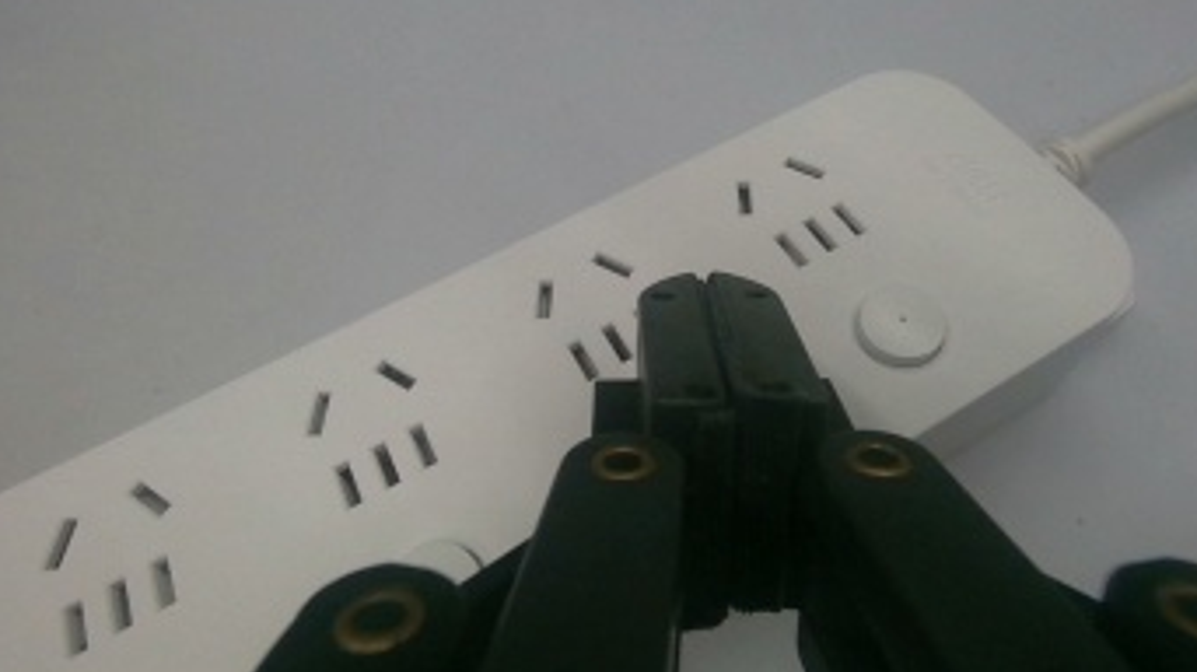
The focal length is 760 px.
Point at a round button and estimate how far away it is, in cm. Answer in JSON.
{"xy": [901, 327], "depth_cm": 12.5}
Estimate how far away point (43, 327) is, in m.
0.178
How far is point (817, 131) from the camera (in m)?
0.150
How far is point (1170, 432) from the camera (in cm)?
14.6
